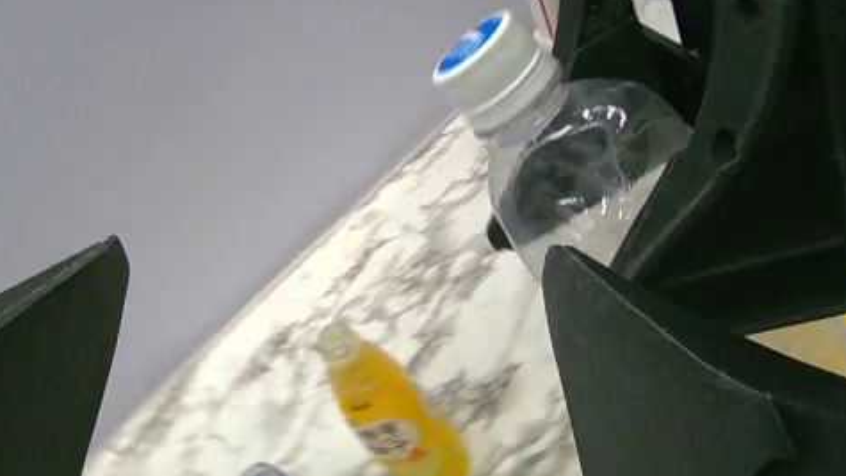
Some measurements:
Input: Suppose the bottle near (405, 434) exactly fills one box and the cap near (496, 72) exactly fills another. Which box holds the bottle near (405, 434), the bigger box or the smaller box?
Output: the bigger box
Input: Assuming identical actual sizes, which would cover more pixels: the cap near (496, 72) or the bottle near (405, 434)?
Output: the cap
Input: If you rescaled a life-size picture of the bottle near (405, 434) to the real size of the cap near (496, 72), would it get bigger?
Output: no
